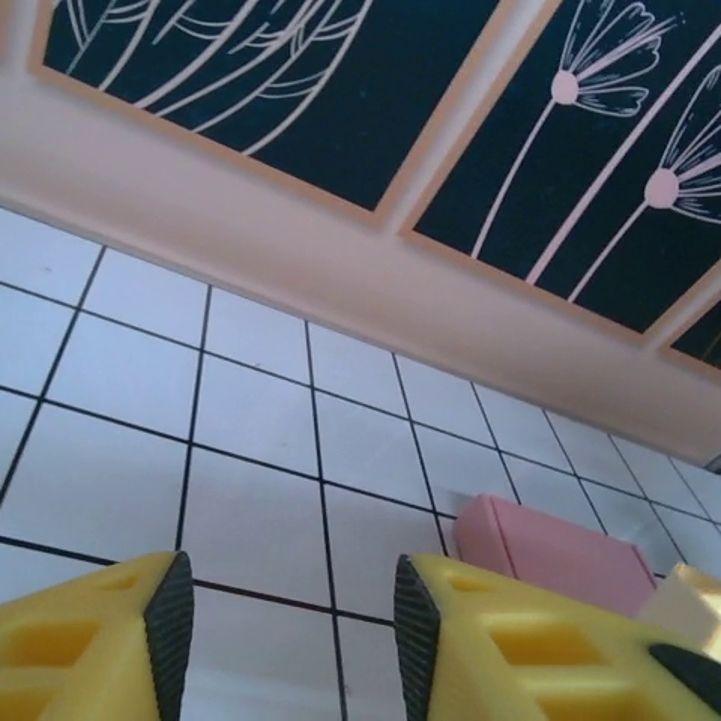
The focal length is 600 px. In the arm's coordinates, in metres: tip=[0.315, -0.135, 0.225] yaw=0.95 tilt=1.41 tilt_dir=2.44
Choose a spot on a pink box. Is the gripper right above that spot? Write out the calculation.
Pink box: pixel (509, 539)
Going straight down, the gripper lands: below the image
Gap right in the image ≈ 0.251 m
Gap up in the image ≈ 0.202 m
Image right, in the arm's axes = (cos(yaw), sin(yaw)) = (cos(0.95), sin(0.95)) = (0.582, 0.813)
Image up, in the arm's axes = (-sin(yaw), cos(yaw)) = (-0.813, 0.582)
Move = gap right * image right + gap up * image up = 0.251 * (0.582, 0.813) + 0.202 * (-0.813, 0.582) = (-0.018, 0.322) m
Target = tip + move = (0.315, -0.135) + (-0.018, 0.322) = (0.297, 0.187) m
Distance to move = sqrt((-0.018)^2 + 0.322^2) = 0.323 m
Lined up (within 0.02 m)? 0.323 >= 0.02, so no
